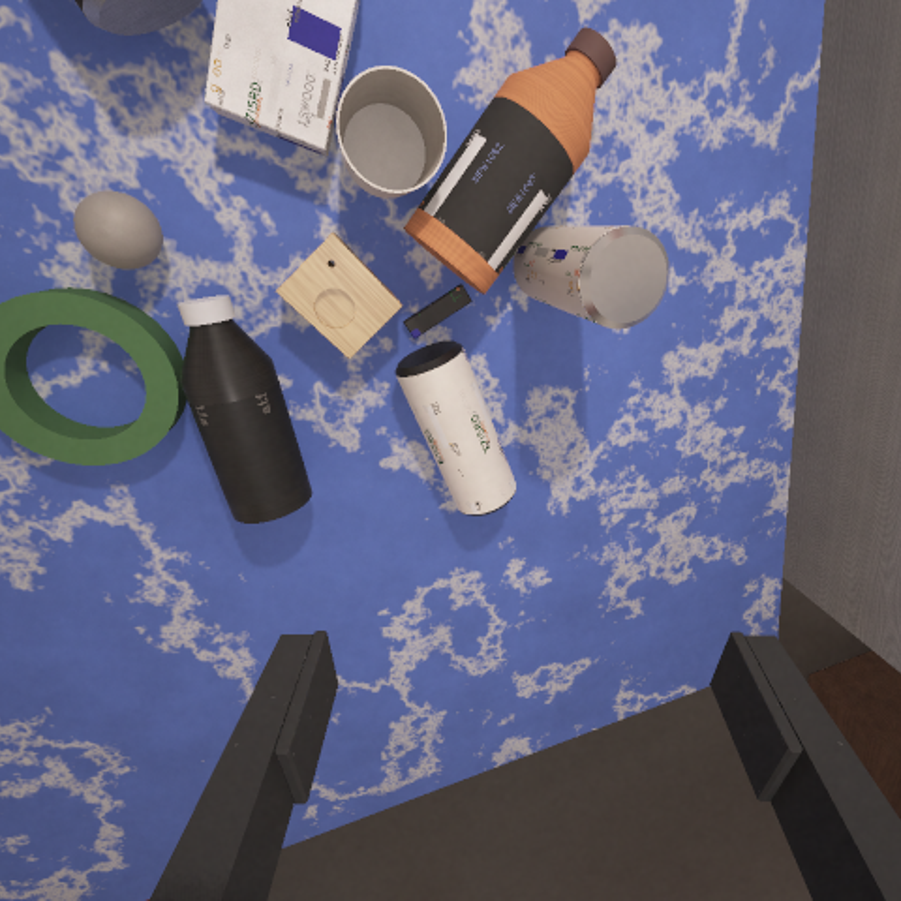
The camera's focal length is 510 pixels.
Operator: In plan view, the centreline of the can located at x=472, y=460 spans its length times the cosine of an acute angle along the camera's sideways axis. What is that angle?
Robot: Approximately 68°.
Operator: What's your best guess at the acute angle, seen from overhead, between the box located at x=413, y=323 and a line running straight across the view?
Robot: Approximately 32°.
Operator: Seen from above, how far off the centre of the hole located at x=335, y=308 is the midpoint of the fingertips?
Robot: Approximately 52 millimeters.
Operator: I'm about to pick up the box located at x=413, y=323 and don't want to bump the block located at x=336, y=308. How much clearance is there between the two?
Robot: Approximately 13 millimeters.
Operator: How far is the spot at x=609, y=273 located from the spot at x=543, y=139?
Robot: Approximately 97 millimeters.
